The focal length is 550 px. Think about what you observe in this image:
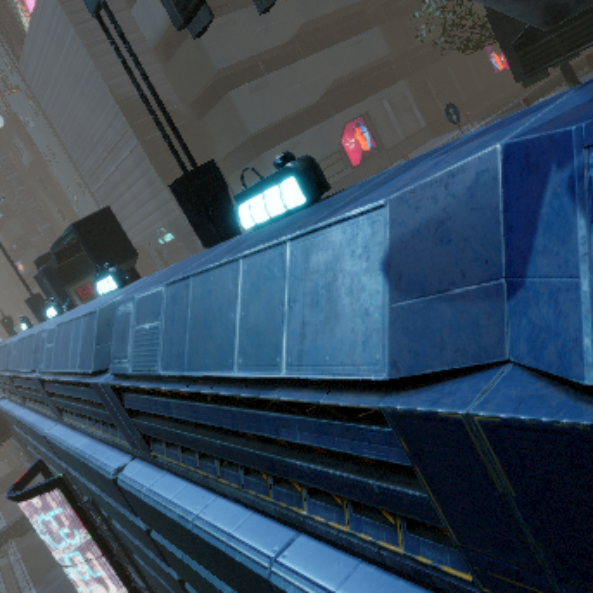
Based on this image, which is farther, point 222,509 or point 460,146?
point 222,509

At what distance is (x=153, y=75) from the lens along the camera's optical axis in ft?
85.5

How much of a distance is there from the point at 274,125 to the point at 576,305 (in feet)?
84.2

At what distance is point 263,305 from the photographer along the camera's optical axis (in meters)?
3.82

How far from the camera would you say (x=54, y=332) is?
1050 centimetres

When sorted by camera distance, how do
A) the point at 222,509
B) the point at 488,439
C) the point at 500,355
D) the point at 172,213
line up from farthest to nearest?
the point at 172,213 → the point at 222,509 → the point at 500,355 → the point at 488,439

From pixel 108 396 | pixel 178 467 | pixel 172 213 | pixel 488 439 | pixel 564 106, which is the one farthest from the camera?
pixel 172 213

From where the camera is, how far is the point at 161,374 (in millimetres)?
5305

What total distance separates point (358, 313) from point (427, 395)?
1.91 ft

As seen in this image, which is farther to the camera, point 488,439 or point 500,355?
point 500,355

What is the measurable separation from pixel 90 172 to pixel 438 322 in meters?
32.2

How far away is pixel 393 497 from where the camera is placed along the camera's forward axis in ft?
10.3

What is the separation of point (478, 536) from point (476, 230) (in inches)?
57.1

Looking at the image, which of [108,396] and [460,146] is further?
[108,396]

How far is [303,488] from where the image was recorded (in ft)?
13.8

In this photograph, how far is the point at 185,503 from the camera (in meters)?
5.87

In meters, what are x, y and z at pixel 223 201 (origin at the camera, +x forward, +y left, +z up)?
(7.88, 1.07, 1.37)

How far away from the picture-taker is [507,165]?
8.49 ft

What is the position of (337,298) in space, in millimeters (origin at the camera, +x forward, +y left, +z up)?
(3139, -219, -8)

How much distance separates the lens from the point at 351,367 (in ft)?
9.75

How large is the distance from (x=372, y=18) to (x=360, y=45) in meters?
5.77

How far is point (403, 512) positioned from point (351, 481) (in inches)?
14.7

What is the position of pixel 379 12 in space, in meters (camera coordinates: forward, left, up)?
(32.36, -4.63, 16.35)
